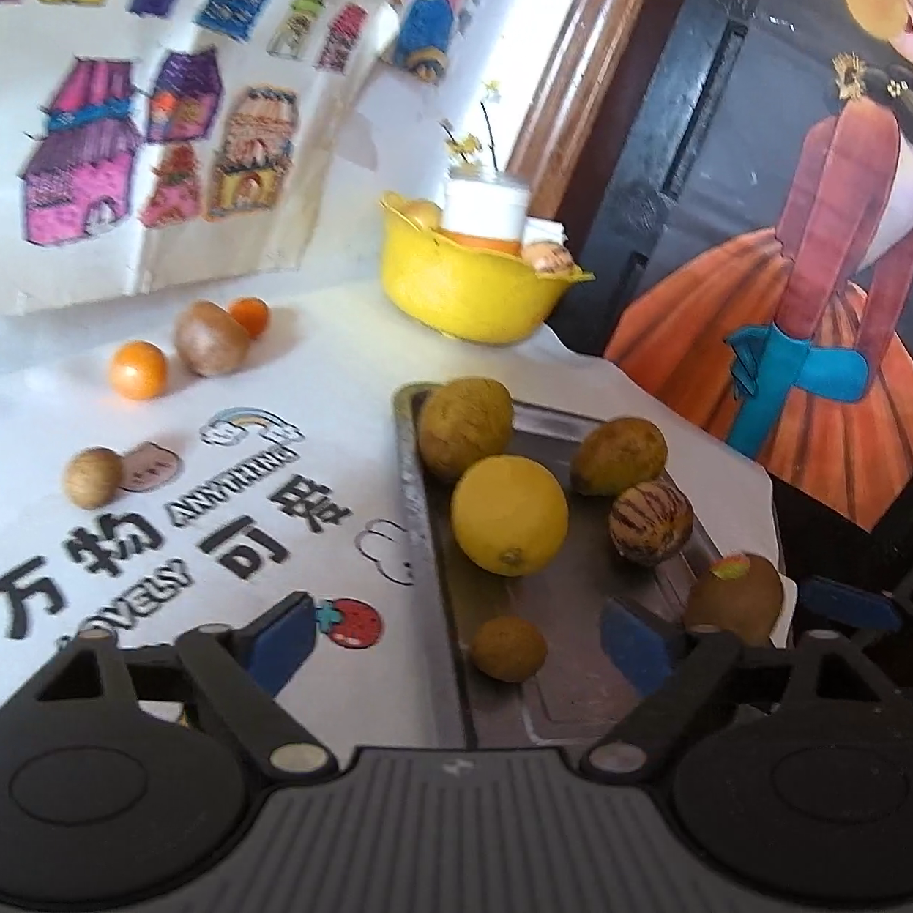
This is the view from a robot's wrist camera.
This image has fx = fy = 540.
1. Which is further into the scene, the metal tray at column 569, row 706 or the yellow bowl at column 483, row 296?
yellow bowl
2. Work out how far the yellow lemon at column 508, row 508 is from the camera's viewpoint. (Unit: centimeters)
24.3
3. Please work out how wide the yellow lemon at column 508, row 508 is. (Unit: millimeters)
55
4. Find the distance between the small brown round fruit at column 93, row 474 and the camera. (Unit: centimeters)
19.3
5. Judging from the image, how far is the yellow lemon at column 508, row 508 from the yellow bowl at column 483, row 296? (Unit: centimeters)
27.1
